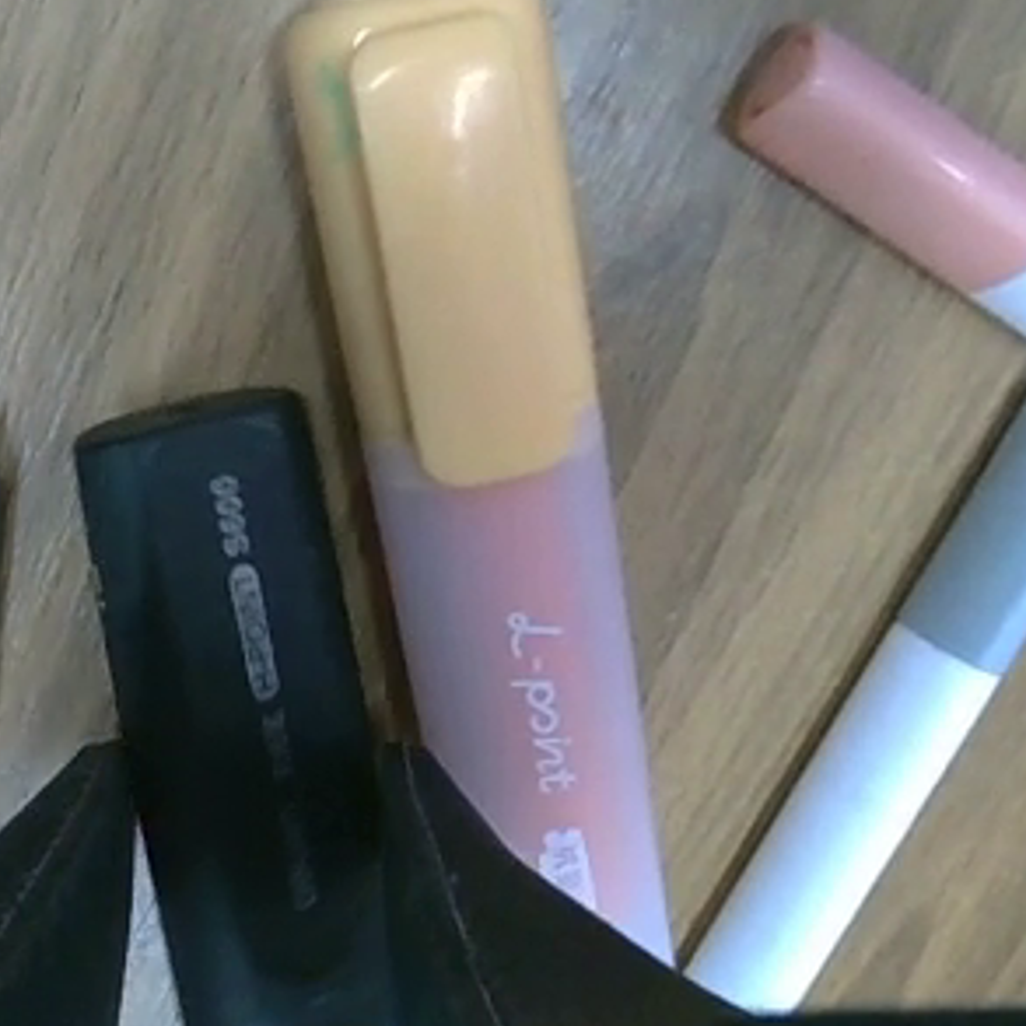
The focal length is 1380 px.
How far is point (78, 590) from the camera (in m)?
0.149
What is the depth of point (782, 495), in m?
0.149
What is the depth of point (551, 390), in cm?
12.8
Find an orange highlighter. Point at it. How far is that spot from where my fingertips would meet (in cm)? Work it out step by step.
Where the fingertips would meet: pixel (254, 778), depth ≈ 14.9 cm
Orange highlighter: pixel (463, 414), depth ≈ 12.8 cm
Forward = object depth - fingertip depth = 12.8 - 14.9 = -2.1 cm
Right of the fingertips ≈ 2.0 cm
Down from the fingertips ≈ -3.6 cm
Straight-line distance = √(forward² + right² + down²) = √((-2.1)² + 2.0² + (-3.6)²) = 4.6 cm
